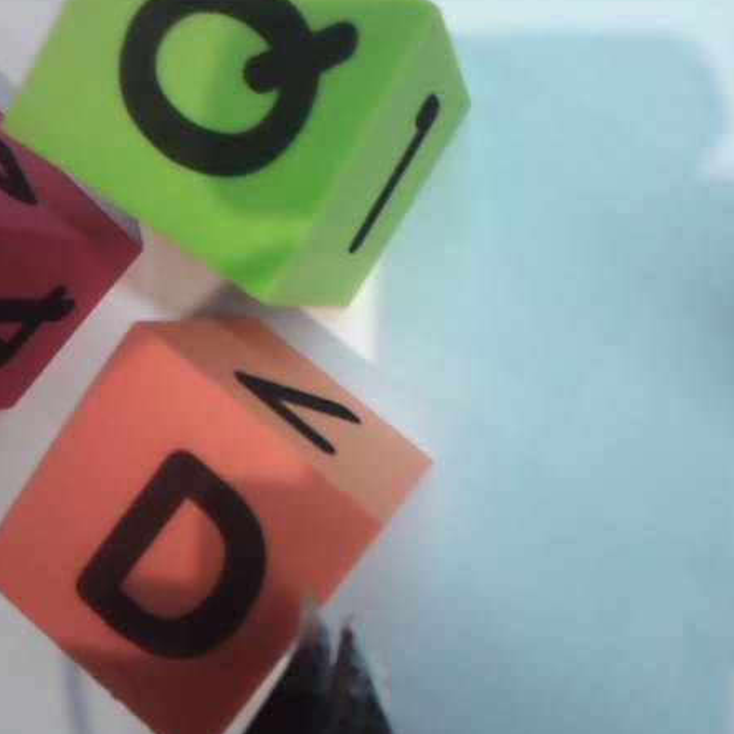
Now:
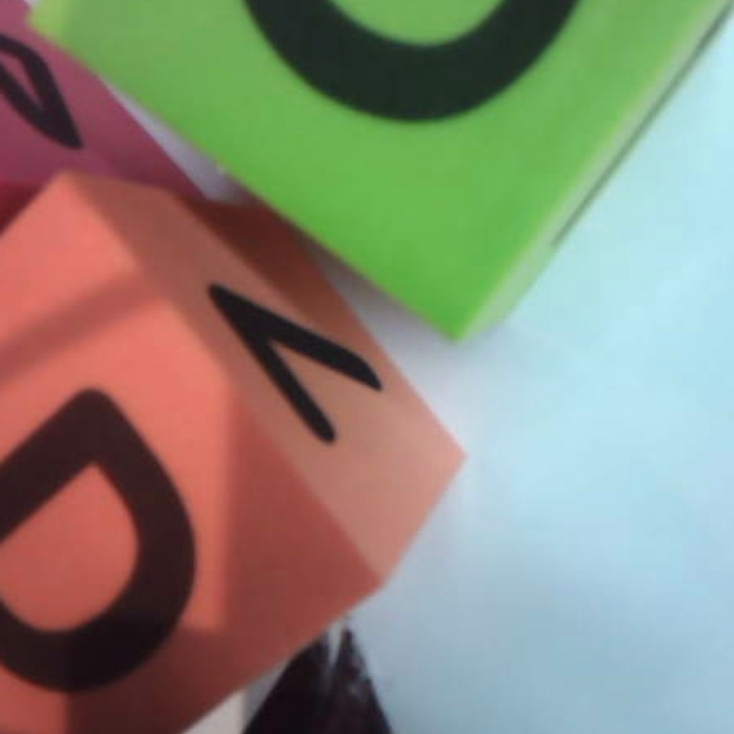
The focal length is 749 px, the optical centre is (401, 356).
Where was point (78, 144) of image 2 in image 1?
[35, 201]
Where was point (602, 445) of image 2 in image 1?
[419, 392]
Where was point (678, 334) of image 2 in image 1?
[462, 310]
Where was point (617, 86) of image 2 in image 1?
[337, 152]
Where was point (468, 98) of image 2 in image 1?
[259, 161]
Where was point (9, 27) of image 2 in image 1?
out of view
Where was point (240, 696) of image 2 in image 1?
hidden
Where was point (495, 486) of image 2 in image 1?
hidden
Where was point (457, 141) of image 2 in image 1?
[255, 185]
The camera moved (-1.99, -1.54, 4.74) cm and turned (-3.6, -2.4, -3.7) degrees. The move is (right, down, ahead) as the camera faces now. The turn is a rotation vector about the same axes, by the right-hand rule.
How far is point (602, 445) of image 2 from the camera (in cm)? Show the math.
In image 1: (419, 392)
Lens distortion: small
With the camera's turn undone = (419, 392) rotated by (3.6, 2.4, 3.7) degrees = (450, 347)
Parallax in x = 450 - 602 = -152 px
Pixels from centre = 450 - 401 = 49 px
Depth = (focal length * move right - pixels from centre * move ahead) / parallax = (749 * (-1.99) - 49 * 4.74) / (-152) = (-1490.51 - 232.26) / (-152) = -1722.77 / (-152) = 11.3 cm
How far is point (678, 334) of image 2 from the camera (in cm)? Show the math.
In image 1: (462, 310)
Lens distortion: small
With the camera's turn undone = (462, 310) rotated by (3.6, 2.4, 3.7) degrees = (499, 267)
Parallax in x = 499 - 678 = -179 px
Pixels from centre = 499 - 401 = 98 px
Depth = (focal length * move right - pixels from centre * move ahead) / parallax = (749 * (-1.99) - 98 * 4.74) / (-179) = (-1490.51 - 464.52) / (-179) = -1955.03 / (-179) = 10.9 cm
